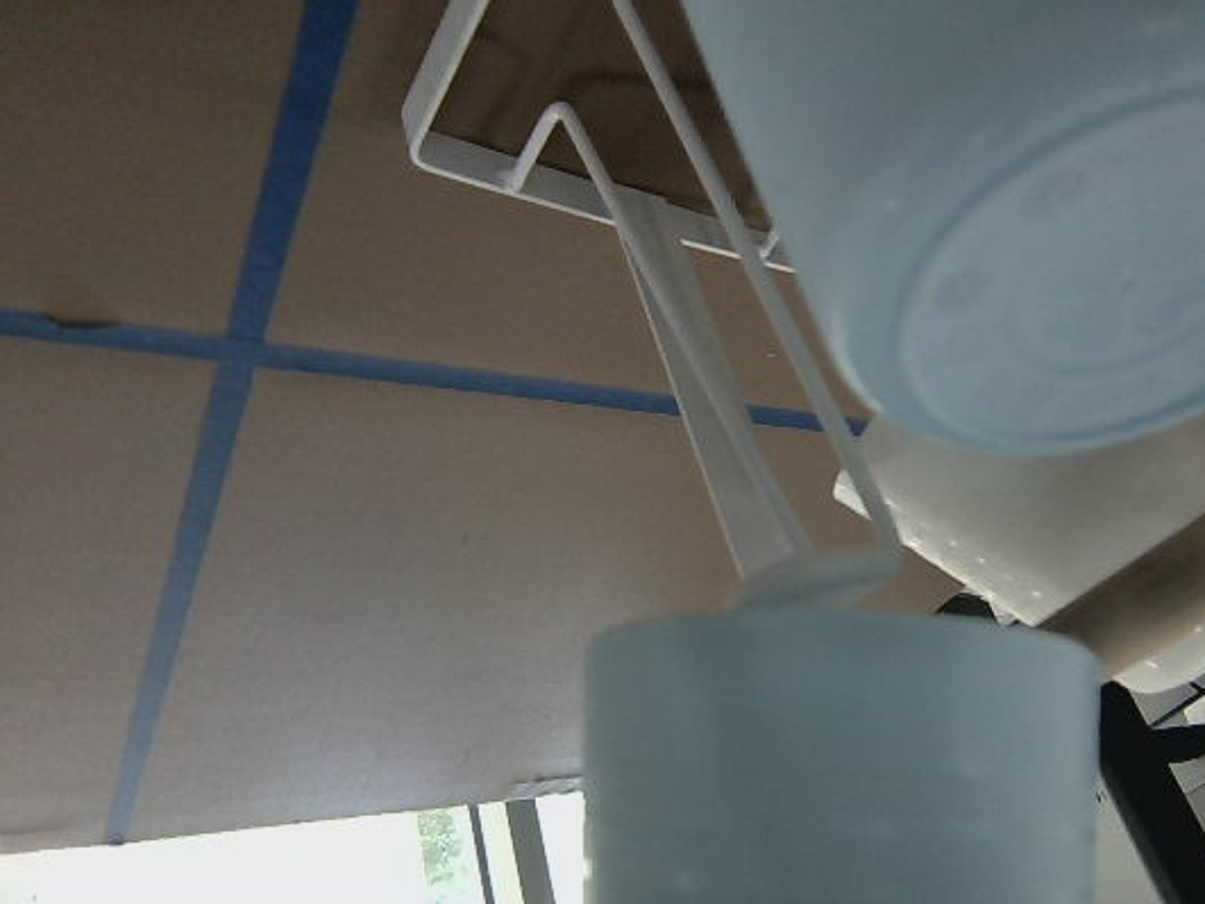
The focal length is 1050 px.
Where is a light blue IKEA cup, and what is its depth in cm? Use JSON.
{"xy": [840, 805], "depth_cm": 9.8}
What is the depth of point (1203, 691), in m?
0.636
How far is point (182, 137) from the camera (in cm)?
23.2
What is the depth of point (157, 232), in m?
0.251
